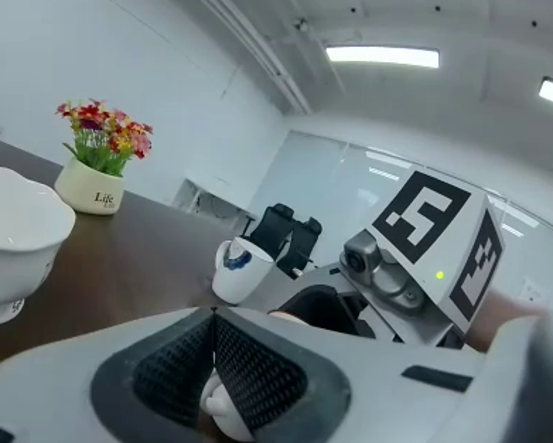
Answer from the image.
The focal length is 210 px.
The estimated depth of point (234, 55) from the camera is 2.5 metres.
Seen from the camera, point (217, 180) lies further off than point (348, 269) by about 2.6 metres.
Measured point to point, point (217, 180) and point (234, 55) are 1.9 metres apart.
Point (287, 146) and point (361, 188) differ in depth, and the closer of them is point (361, 188).
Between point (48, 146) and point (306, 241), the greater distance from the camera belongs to point (306, 241).
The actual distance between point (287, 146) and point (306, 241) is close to 1.7 metres.
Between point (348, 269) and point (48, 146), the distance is 2.7 metres.
